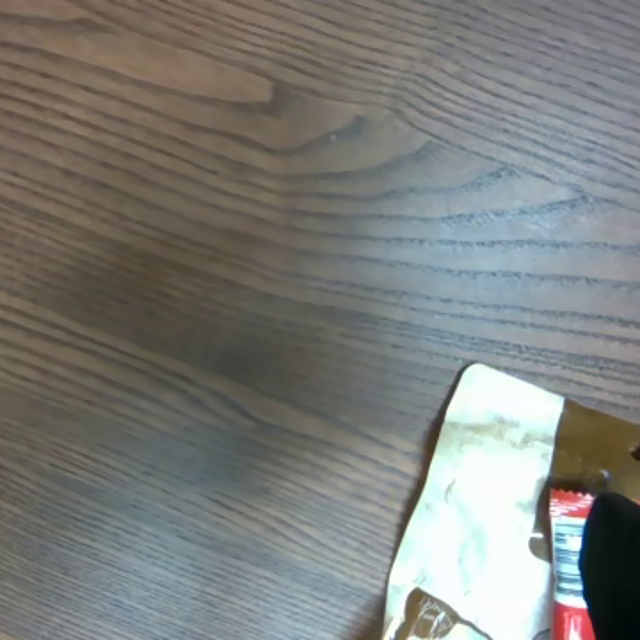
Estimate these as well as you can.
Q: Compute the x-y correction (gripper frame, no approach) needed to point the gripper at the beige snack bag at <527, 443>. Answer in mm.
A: It's 109mm right and 80mm down in the gripper's frame.
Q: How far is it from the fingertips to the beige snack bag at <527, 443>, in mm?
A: Distance is 183mm.
